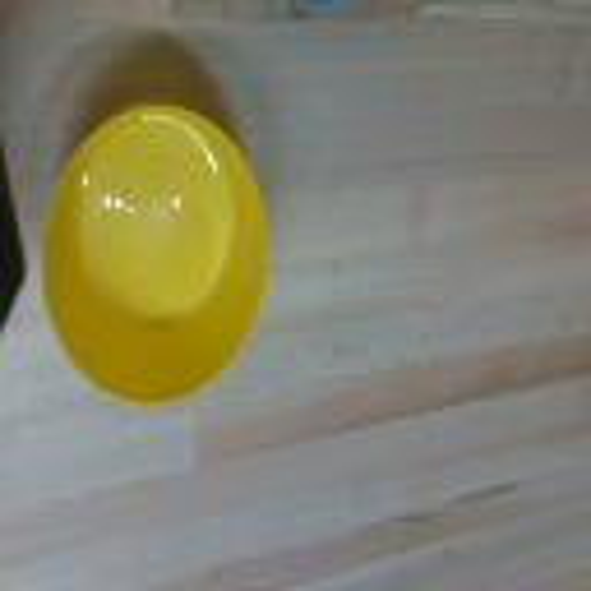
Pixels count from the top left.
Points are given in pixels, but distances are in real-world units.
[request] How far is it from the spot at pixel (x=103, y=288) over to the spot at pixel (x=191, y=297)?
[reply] Roughly 5.5 centimetres in a straight line.
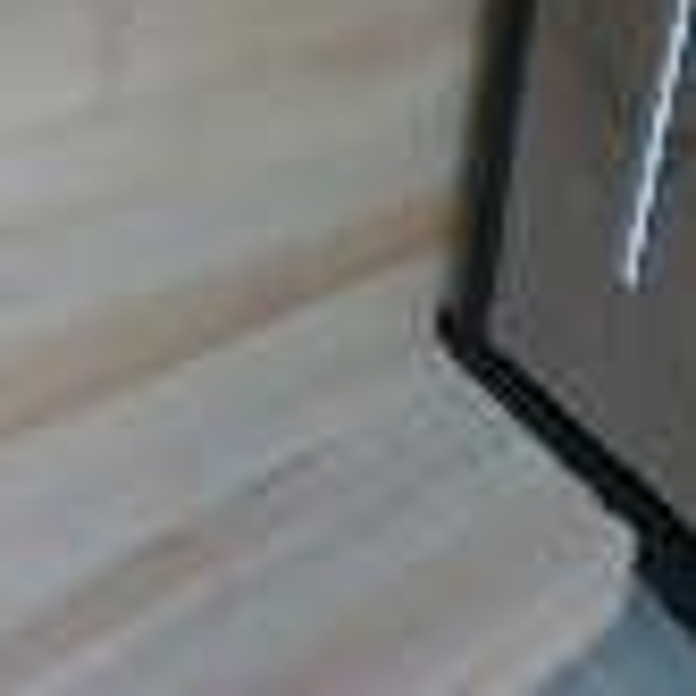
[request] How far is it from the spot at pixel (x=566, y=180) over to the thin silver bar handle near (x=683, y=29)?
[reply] Roughly 9.9 centimetres in a straight line.
